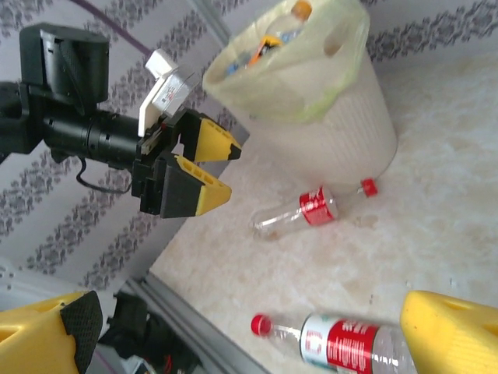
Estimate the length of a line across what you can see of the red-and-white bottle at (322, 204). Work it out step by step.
Actual size ~ 23.7 cm
Edge pixels: (253, 230), (376, 185)
Apparent size = sqrt((376 - 253)**2 + (230 - 185)**2) = 131 px
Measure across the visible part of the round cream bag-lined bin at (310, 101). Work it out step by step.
Actual size ~ 36.7 cm
Edge pixels: (257, 21), (392, 158)
Apparent size = sqrt((392 - 257)**2 + (158 - 21)**2) = 192 px
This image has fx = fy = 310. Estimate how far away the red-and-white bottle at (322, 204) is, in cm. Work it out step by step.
Distance from the camera = focal length * actual size / apparent size = 310 * 23.7 / 131 = 56.1 cm
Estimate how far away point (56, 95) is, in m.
0.286
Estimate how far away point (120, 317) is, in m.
0.496
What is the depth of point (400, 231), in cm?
46.1
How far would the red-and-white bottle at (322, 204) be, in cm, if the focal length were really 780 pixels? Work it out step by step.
Distance from the camera = focal length * actual size / apparent size = 780 * 23.7 / 131 = 141.1 cm
